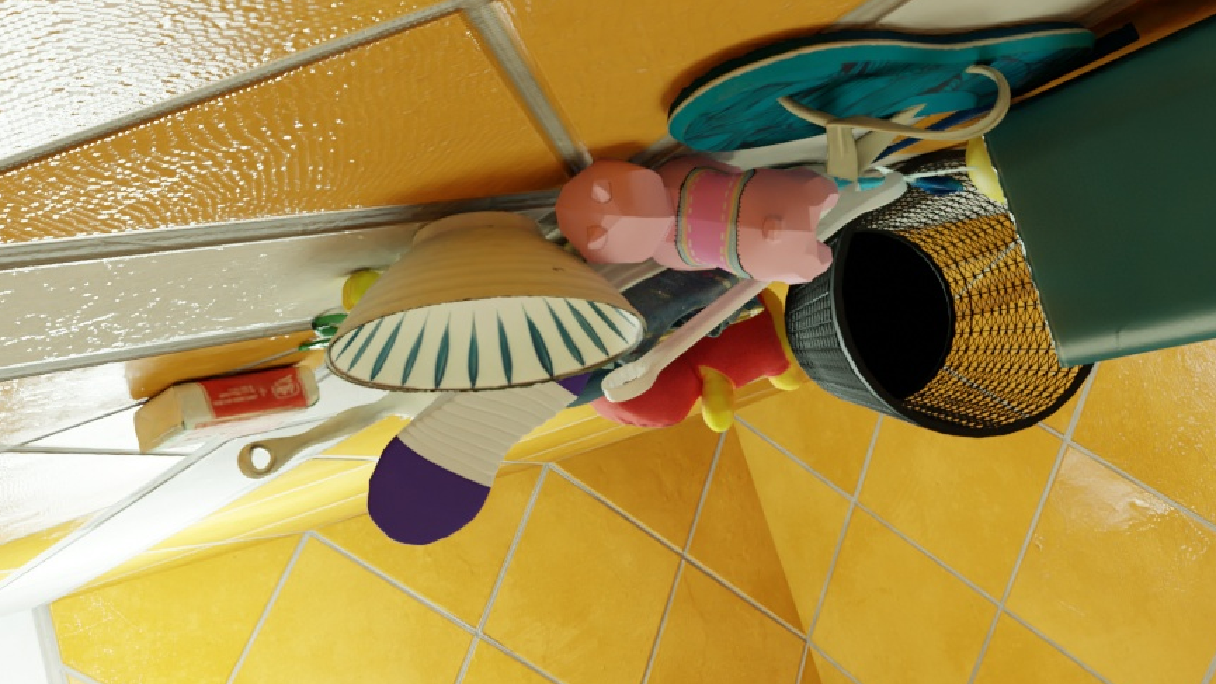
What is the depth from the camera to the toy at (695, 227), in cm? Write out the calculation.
Opposite edges: (556, 200), (818, 227)
Actual size across the line of sight ≈ 14.7 cm
Apparent size = √((818 − 556)² + (227 − 200)²) = 263 px
Focal length ≈ 1290 px
Depth = focal length × actual size ÷ apparent size = 1290 × 14.7 ÷ 263 = 72.1 cm
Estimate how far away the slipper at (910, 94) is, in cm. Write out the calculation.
Opposite edges: (667, 113), (1092, 56)
Actual size across the line of sight ≈ 23.0 cm
Apparent size = √((1092 − 667)² + (113 − 56)²) = 429 px
Depth = focal length × actual size ÷ apparent size = 1290 × 23.0 ÷ 429 = 69.2 cm
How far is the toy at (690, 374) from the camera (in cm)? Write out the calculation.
Opposite edges: (603, 417), (780, 298)
Actual size across the line of sight ≈ 20.9 cm
Apparent size = √((780 − 603)² + (417 − 298)²) = 213 px
Depth = focal length × actual size ÷ apparent size = 1290 × 20.9 ÷ 213 = 126.6 cm
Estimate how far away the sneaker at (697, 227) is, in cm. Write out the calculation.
Opposite edges: (558, 221), (829, 250)
Actual size across the line of sight ≈ 17.9 cm
Apparent size = √((829 − 558)² + (250 − 221)²) = 273 px
Depth = focal length × actual size ÷ apparent size = 1290 × 17.9 ÷ 273 = 84.6 cm
